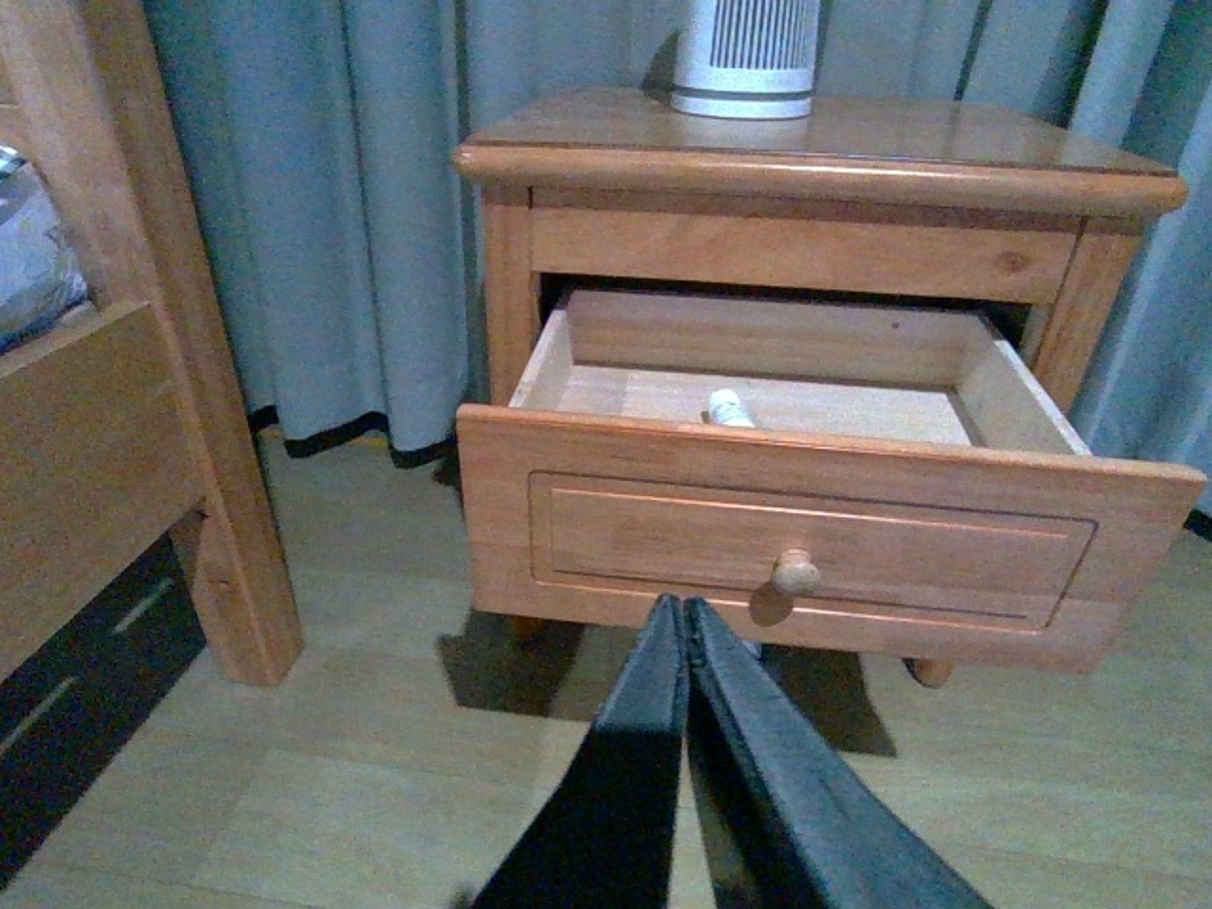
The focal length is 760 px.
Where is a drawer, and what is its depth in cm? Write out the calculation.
Pixel: (911, 468)
Edges: (460, 444), (1192, 505)
Apparent size = sqrt((1192 - 460)^2 + (505 - 444)^2) = 735 px
Actual size ≈ 37.0 cm
Depth = focal length * actual size / apparent size = 760 * 37.0 / 735 = 38.3 cm
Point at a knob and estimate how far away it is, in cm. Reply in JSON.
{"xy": [798, 576], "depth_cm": 39.8}
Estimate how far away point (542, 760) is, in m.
0.674
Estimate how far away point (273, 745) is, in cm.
68.5
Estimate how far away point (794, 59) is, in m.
0.635
